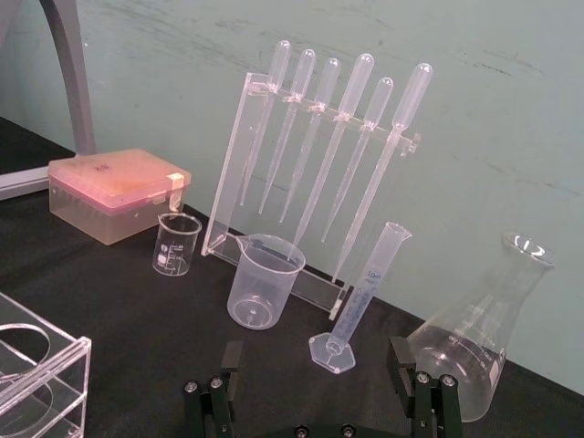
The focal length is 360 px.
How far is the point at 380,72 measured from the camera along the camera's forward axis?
575mm

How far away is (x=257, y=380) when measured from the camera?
269 millimetres

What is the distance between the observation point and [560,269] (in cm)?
57.3

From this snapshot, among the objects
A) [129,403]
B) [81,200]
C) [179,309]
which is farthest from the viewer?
[81,200]

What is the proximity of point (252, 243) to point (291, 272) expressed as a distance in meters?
0.048

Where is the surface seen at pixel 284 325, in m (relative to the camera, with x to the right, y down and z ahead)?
(-0.010, 0.092, 0.329)

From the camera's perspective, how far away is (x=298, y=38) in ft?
1.967

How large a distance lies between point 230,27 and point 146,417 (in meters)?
0.625

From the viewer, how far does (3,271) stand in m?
0.279

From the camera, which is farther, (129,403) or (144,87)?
(144,87)

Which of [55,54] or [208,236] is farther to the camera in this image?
[55,54]

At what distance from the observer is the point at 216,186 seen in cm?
75.1

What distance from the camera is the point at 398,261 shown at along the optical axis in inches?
26.22

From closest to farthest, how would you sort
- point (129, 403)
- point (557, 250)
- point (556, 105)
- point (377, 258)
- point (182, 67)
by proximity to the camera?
point (129, 403) → point (377, 258) → point (556, 105) → point (557, 250) → point (182, 67)

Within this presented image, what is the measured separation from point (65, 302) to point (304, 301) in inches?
8.23

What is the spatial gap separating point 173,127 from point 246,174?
17.44 inches

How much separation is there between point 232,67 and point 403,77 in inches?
12.02

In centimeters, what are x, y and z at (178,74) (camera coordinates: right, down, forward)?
(-22.8, -29.3, 69.5)

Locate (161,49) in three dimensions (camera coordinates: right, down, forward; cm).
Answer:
(-25.8, -33.9, 68.9)

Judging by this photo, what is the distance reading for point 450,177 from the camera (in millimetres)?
588

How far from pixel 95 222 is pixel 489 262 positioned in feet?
1.939

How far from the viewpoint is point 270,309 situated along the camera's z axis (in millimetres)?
305

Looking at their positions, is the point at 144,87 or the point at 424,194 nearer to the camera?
the point at 424,194
